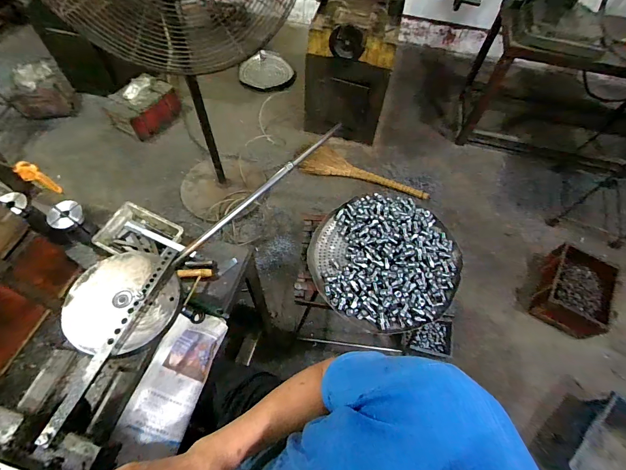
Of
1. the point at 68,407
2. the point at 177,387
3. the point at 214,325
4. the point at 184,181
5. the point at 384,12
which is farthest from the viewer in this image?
the point at 184,181

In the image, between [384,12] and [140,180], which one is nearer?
[384,12]

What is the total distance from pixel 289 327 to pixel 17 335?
38.45 inches

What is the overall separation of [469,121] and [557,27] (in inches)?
24.95

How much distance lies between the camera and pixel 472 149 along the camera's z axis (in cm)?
205.2

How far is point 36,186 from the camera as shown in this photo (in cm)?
86.0

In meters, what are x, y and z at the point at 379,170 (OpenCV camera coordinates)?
(0.415, -0.401, 2.018)

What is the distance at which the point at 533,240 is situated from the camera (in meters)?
1.75

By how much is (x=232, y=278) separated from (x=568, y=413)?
1.38 m

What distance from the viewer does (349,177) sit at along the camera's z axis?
192.8cm

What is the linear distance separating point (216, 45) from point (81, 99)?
1783 millimetres

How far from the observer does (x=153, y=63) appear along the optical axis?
1014 mm

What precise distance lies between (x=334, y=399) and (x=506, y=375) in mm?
1344

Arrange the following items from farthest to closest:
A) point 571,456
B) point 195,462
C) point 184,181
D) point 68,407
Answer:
point 184,181 > point 571,456 > point 68,407 > point 195,462

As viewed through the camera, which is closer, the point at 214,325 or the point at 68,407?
the point at 68,407

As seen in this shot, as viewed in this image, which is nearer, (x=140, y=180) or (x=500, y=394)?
(x=500, y=394)

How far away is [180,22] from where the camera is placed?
3.162ft

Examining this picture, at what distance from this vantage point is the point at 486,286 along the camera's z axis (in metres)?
1.62

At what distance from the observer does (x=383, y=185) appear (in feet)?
6.20

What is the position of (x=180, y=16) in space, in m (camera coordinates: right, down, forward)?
(-0.391, -0.641, 0.953)

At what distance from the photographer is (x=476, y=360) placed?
138.5 cm

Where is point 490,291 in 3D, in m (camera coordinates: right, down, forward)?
(0.892, 0.284, 1.610)

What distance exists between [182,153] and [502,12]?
2.02m
